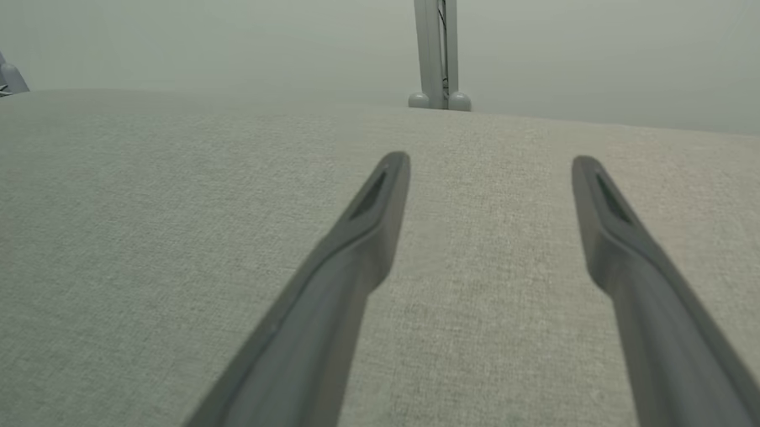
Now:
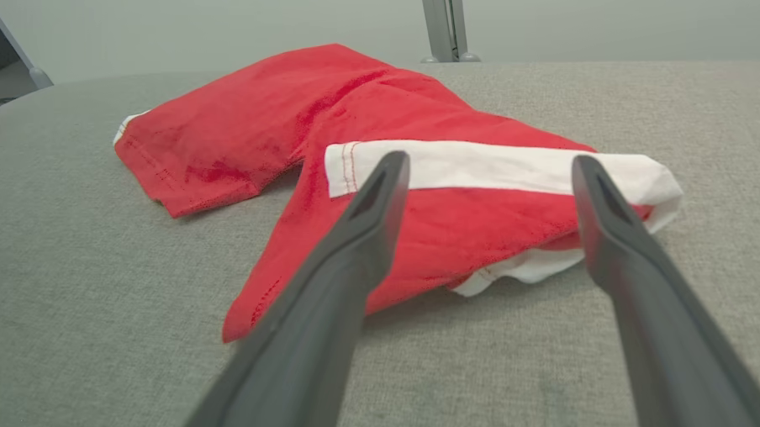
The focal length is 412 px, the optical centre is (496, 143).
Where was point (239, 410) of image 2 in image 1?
on the gripper
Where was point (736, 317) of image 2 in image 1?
out of view
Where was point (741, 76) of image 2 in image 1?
[734, 156]
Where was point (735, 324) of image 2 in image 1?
out of view
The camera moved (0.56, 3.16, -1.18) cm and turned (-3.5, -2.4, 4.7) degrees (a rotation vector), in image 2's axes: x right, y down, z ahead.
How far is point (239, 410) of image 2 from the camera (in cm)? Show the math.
Same point in image 1: it moves with the camera, so can't triangulate
Depth ~ 5.3 cm
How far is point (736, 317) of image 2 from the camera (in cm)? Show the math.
Same point in image 1: out of view, so can't triangulate
Depth ~ 17.2 cm
